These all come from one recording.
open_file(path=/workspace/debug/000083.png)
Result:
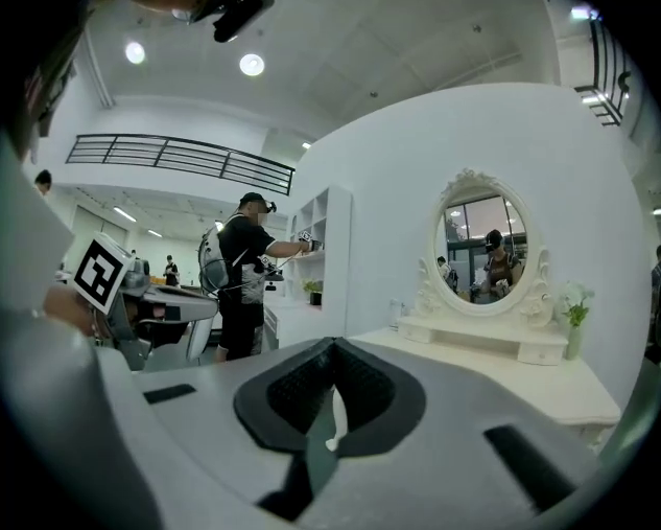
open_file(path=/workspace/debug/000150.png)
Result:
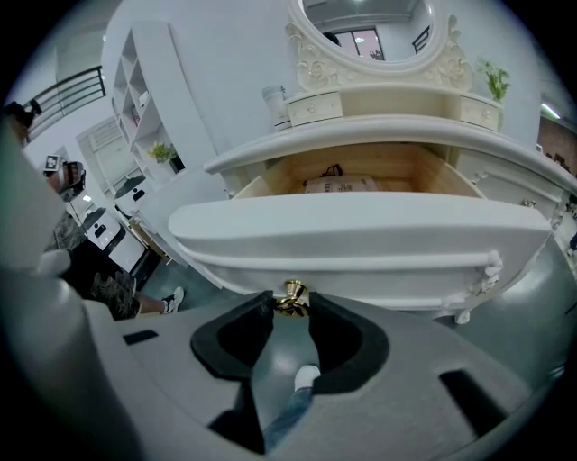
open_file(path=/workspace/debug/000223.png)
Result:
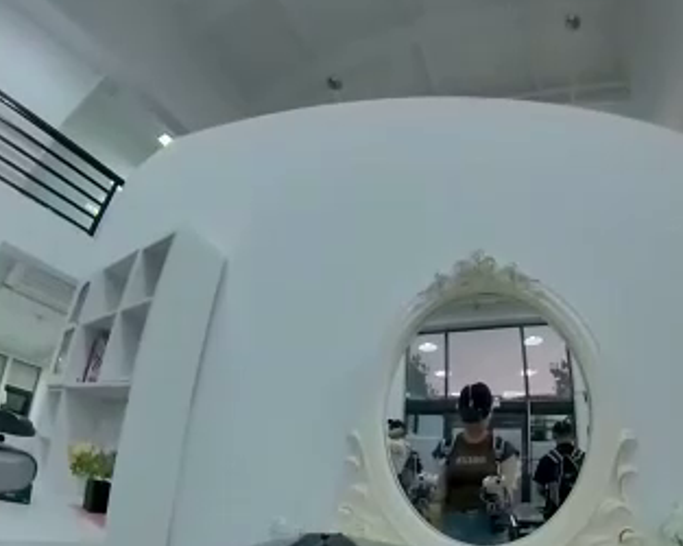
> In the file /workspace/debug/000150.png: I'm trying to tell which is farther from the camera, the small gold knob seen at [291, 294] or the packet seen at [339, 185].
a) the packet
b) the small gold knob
a
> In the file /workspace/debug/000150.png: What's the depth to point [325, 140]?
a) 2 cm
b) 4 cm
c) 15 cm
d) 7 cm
c
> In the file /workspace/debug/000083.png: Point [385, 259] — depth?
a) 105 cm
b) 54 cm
a
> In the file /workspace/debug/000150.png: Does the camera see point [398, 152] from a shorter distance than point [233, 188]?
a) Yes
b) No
a
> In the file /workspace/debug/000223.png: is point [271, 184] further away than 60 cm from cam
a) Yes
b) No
a
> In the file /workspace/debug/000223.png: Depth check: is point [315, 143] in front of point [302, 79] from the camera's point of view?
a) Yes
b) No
a
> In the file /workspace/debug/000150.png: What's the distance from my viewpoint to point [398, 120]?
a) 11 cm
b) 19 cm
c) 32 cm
a
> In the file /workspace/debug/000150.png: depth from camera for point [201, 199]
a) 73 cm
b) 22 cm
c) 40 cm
a
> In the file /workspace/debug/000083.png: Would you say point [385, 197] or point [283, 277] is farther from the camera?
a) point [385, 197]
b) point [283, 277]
b
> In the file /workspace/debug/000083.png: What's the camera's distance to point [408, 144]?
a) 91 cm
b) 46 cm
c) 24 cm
a
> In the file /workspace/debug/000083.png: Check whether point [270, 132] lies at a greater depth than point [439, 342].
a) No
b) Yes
b
